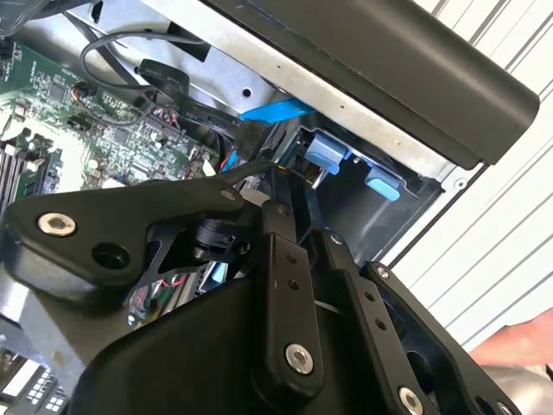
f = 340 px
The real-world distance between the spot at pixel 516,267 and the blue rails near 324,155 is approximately 0.318 m.
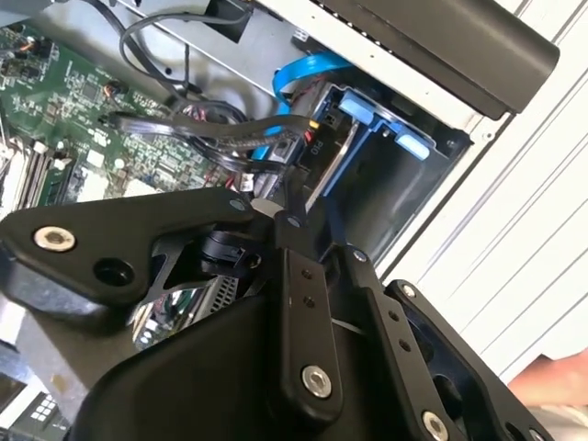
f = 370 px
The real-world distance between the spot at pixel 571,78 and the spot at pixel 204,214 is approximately 0.331 m.
